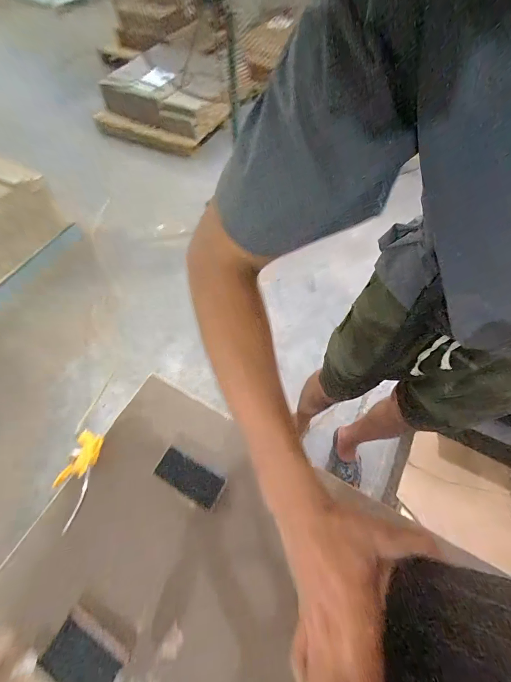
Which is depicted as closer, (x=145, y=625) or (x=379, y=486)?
(x=145, y=625)

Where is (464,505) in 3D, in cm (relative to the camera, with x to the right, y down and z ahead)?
(79.9, 62.8, 113.8)

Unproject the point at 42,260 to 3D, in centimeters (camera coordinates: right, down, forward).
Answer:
(-123.6, -47.0, 173.2)

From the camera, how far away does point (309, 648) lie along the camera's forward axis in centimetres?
23.3

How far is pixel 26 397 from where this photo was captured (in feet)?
4.308

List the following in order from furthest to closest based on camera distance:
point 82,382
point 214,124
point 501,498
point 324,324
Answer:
point 214,124 > point 324,324 > point 82,382 > point 501,498

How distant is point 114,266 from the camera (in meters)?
2.006

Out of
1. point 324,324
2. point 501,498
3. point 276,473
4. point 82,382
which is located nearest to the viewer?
point 276,473

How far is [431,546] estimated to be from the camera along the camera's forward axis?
0.250 metres

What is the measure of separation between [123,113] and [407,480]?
2.832 metres

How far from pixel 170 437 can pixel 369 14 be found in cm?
53.3

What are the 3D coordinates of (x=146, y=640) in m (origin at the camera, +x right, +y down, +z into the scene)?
(-0.145, 0.397, 0.395)

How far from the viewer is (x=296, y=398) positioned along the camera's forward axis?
1.633 metres

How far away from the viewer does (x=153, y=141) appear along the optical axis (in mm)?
2211

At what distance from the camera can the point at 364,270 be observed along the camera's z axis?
1.574 metres

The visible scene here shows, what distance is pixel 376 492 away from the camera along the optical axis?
1217 millimetres

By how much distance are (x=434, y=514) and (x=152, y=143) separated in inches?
111.03

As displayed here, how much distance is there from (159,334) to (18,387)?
2.136 ft

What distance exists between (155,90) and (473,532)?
2.979m

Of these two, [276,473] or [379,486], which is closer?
[276,473]

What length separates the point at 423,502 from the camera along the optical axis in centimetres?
117.1

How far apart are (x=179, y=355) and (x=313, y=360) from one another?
0.732 meters

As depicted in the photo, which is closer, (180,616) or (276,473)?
(276,473)
